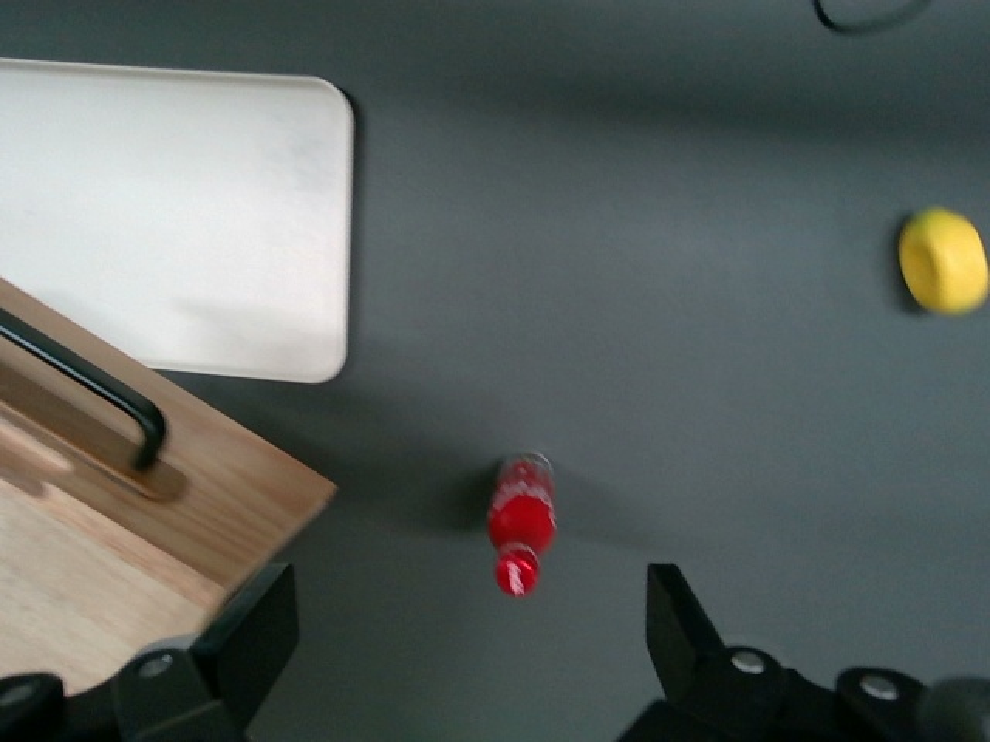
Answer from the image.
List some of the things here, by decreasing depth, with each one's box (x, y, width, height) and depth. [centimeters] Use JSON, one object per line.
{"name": "white tray", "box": [0, 59, 353, 323], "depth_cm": 54.9}
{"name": "yellow object", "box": [899, 207, 91, 107], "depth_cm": 47.4}
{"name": "red bottle", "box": [487, 453, 70, 144], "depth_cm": 43.8}
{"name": "wooden box", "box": [0, 281, 334, 412], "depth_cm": 22.2}

